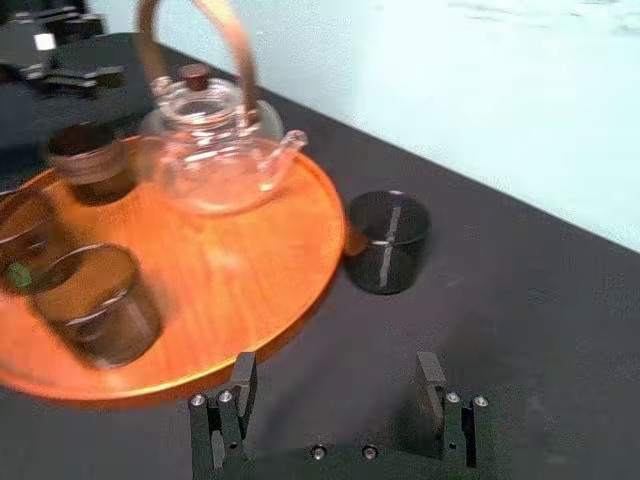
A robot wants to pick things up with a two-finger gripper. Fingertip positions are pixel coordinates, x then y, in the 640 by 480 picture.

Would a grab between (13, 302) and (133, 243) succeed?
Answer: No

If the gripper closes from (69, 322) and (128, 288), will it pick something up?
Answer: No

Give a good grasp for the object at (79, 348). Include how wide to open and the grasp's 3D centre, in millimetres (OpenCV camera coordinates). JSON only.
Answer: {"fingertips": [[32, 342], [158, 272]], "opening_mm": 87, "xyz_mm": [-152, 40, 267]}

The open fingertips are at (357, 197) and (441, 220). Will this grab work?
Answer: No

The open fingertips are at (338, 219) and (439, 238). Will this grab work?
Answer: Yes

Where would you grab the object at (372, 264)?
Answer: [[333, 235], [437, 250]]

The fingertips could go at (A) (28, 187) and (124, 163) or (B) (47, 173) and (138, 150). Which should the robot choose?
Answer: B

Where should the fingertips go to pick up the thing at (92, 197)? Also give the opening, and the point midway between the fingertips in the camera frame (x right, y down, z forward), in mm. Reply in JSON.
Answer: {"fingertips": [[46, 178], [138, 151]], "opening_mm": 90, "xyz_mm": [-235, -84, 402]}

